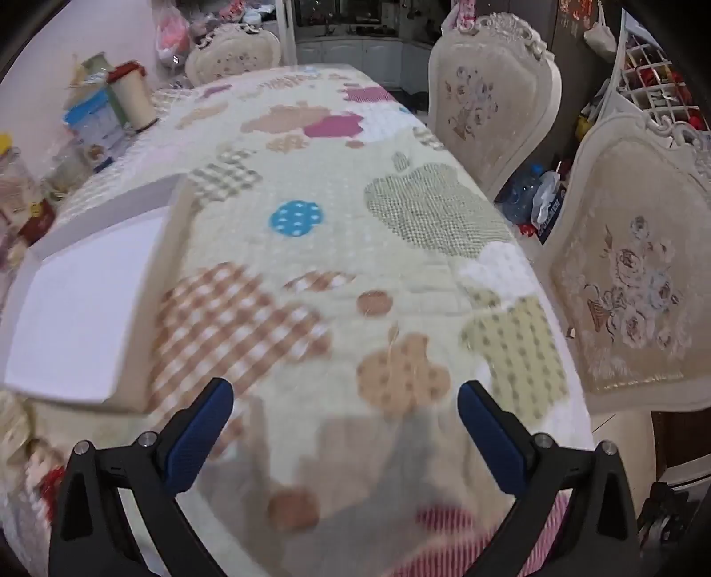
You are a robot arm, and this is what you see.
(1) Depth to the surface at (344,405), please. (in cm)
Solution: Approximately 17.4cm.
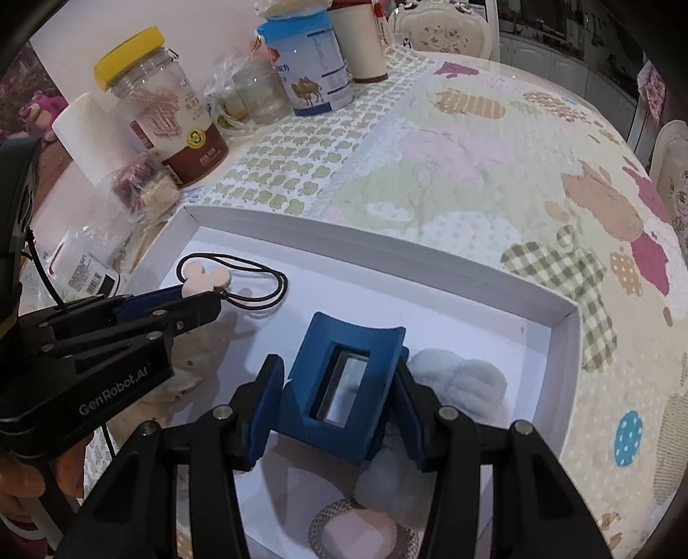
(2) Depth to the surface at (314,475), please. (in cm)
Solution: Approximately 12.2cm.
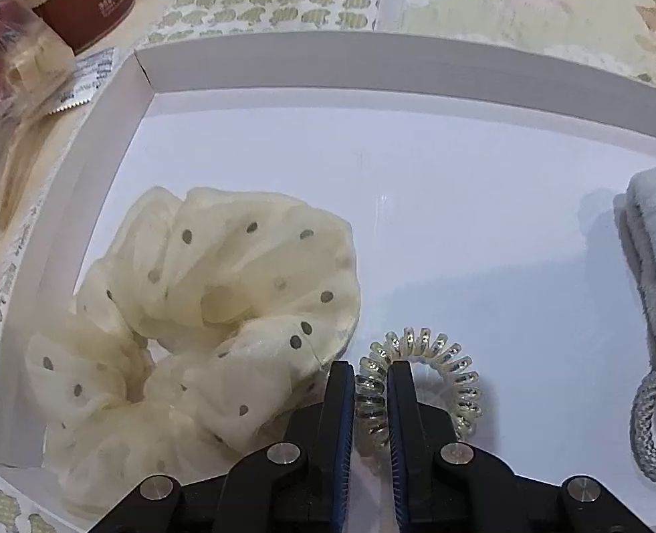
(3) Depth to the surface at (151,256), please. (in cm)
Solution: Approximately 12.1cm.
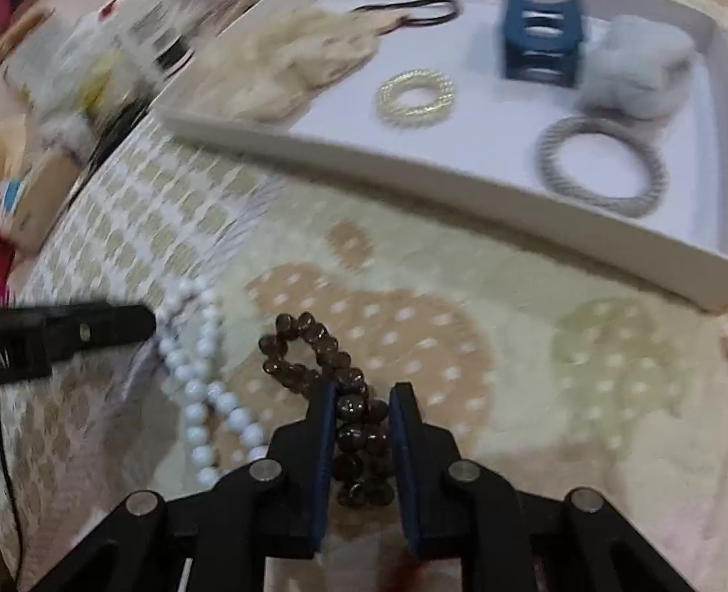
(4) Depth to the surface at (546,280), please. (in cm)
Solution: Approximately 14.0cm.
